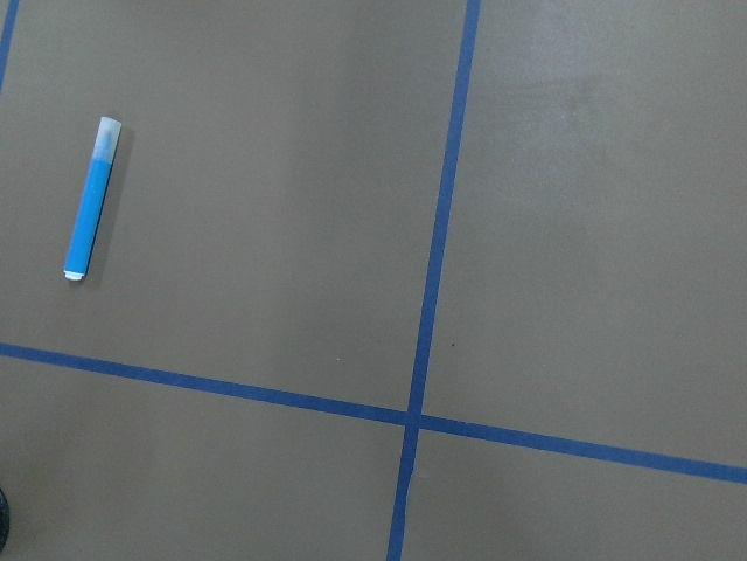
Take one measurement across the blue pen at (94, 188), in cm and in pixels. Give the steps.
Actual span ≈ 13.4 cm
Edges: (72, 280), (112, 119)
Apparent span = √((112 − 72)² + (280 − 119)²) = 166 px
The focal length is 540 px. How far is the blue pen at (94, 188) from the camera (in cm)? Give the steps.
Distance from the camera = focal length × actual span / apparent span = 540 × 13.4 / 166 = 43.6 cm
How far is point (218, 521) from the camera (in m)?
0.40
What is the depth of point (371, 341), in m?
0.40
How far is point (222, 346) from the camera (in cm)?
41.4
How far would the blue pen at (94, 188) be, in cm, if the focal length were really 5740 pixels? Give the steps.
Distance from the camera = focal length × actual span / apparent span = 5740 × 13.4 / 166 = 463.3 cm
